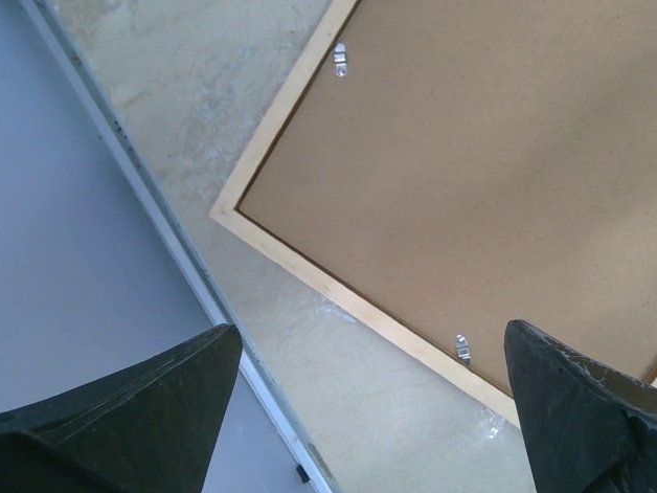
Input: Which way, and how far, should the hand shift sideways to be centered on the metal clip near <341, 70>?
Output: 3.1 centimetres left
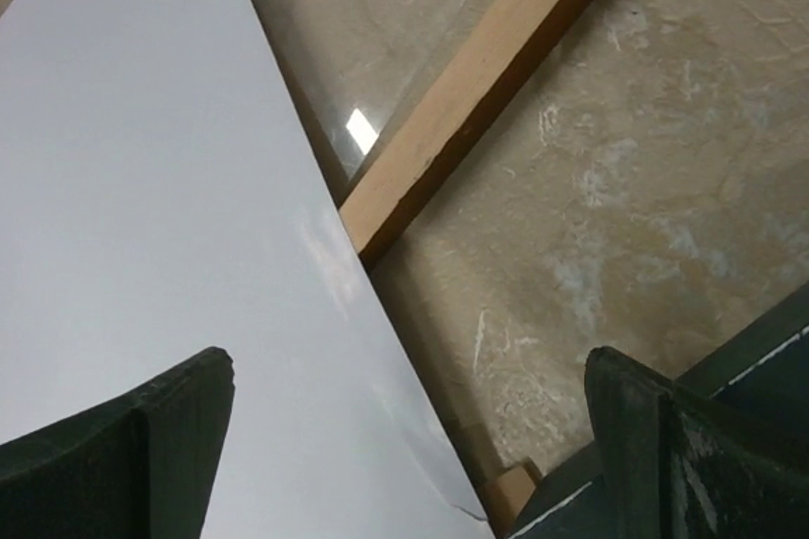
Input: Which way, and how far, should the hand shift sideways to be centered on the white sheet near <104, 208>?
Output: 13.9 centimetres left
